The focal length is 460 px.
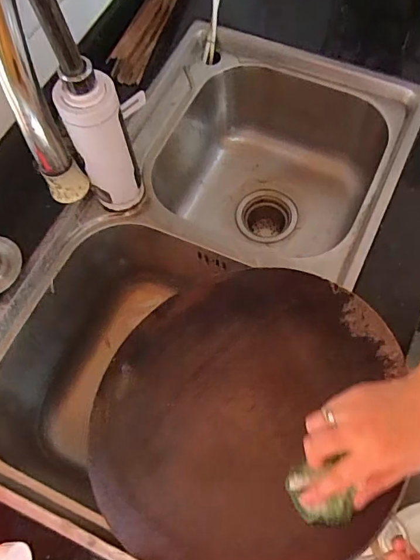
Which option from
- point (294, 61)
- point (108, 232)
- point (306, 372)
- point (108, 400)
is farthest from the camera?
point (294, 61)

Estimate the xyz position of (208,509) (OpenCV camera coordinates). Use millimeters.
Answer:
(-1, 223, 422)

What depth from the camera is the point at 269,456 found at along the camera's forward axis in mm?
433

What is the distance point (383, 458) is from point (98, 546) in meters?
0.305

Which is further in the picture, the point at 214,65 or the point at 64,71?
the point at 214,65

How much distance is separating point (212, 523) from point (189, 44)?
69.7 centimetres

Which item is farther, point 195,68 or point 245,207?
point 245,207

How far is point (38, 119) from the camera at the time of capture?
1.062 feet

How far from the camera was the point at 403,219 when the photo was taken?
1.465m

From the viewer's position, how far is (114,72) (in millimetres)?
724

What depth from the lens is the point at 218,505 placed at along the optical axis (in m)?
0.421

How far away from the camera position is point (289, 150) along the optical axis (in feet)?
2.785

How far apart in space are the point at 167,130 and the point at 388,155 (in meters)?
0.326

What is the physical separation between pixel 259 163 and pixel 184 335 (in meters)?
0.436

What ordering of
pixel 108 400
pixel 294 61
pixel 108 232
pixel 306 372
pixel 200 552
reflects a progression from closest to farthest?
1. pixel 200 552
2. pixel 306 372
3. pixel 108 400
4. pixel 108 232
5. pixel 294 61

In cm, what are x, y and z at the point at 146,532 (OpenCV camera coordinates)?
(-6.2, 25.0, 43.1)

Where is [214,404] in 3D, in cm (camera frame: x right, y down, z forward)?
(0.6, 13.8, 48.9)

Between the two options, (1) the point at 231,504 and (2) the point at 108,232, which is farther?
(2) the point at 108,232

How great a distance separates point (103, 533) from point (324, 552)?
0.765ft

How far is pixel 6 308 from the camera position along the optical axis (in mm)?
588

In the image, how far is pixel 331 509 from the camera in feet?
1.213

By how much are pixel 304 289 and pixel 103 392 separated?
0.273m

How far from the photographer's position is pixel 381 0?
101.6 cm
